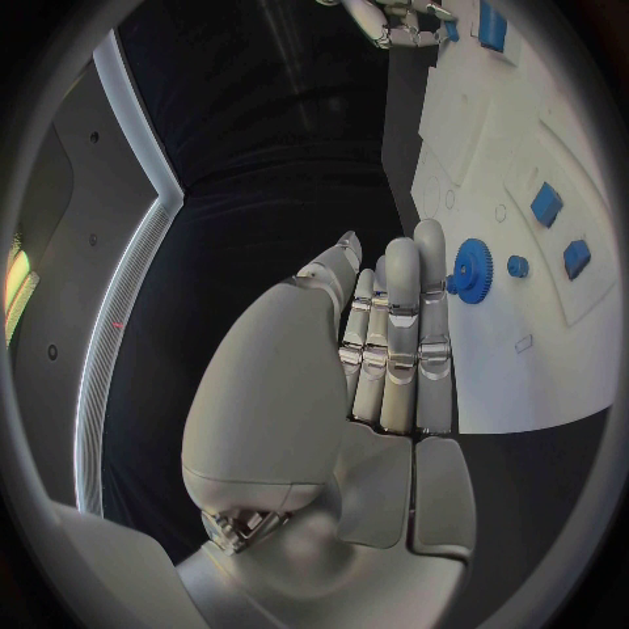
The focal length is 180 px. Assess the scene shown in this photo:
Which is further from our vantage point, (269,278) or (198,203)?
(198,203)

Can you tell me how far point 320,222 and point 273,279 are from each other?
0.323 metres

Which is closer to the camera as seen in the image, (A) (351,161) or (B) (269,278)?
(B) (269,278)

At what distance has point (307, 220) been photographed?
82.7 cm

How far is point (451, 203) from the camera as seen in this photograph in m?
0.182

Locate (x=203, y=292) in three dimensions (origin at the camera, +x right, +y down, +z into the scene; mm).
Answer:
(-568, -87, 777)

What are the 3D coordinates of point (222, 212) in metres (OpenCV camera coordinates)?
(-0.605, -0.516, 0.960)

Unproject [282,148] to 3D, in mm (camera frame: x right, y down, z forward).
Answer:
(-233, -884, 971)

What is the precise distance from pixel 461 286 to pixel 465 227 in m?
0.062

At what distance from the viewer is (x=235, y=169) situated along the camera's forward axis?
104.1 centimetres

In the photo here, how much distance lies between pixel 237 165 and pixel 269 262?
800mm

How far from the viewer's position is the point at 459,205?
166 millimetres

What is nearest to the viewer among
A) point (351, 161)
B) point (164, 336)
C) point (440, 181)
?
point (440, 181)

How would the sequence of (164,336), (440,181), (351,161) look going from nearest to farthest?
(440,181) → (164,336) → (351,161)

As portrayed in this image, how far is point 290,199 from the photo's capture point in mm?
897

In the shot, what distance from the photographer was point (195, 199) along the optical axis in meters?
1.081

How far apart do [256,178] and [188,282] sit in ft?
2.250

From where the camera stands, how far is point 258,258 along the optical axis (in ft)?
2.592

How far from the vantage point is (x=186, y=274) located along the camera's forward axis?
2.751 ft

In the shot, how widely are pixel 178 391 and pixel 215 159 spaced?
126.5 cm

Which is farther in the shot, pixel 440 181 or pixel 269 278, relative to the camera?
pixel 269 278

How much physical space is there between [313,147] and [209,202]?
78.6 cm

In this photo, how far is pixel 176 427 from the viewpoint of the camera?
582mm
